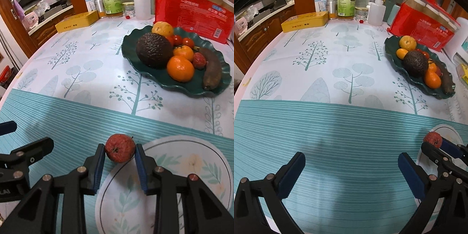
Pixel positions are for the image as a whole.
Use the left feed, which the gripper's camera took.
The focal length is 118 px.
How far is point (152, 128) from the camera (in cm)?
14.9
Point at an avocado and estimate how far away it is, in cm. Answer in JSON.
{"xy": [154, 49], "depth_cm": 15.2}
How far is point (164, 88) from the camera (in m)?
0.173
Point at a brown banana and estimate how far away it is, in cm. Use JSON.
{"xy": [212, 69], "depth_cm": 13.6}
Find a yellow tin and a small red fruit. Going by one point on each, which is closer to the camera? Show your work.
Yellow tin: pixel (77, 23), depth ≈ 33.9 cm
Small red fruit: pixel (120, 150), depth ≈ 9.9 cm
Depths: 9.9 < 33.9
Answer: small red fruit
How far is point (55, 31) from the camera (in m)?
0.975
